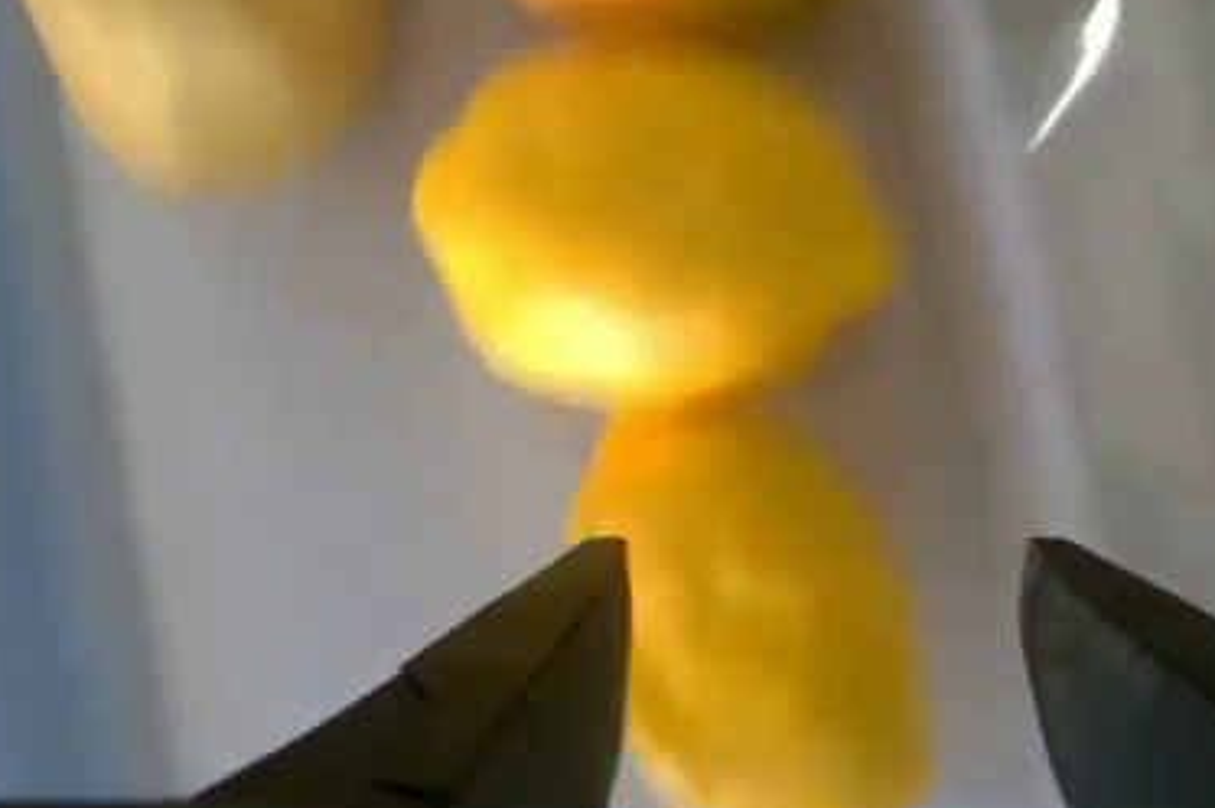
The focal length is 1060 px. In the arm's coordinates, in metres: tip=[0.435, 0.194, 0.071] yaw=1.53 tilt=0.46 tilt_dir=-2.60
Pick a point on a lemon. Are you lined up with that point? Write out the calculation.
Lemon: pixel (754, 623)
Spot straight below the gripper: (891, 555)
Gap right in the picture ~ -0.016 m
Gap up in the picture ~ -0.008 m
Picture right, in the arm's axes = (cos(yaw), sin(yaw)) = (cos(1.53), sin(1.53)) = (0.041, 0.999)
Picture up, in the arm's axes = (-sin(yaw), cos(yaw)) = (-0.999, 0.041)
Move = gap right * picture right + gap up * picture up = -0.016 * (0.041, 0.999) + (-0.008) * (-0.999, 0.041) = (0.007, -0.016) m
Goal = tip + move = (0.435, 0.194) + (0.007, -0.016) = (0.442, 0.178) m
Length of the move = sqrt(0.007**2 + (-0.016)**2) = 0.017 m
Lined up (within 0.02 m)? 0.017 < 0.02, so yes
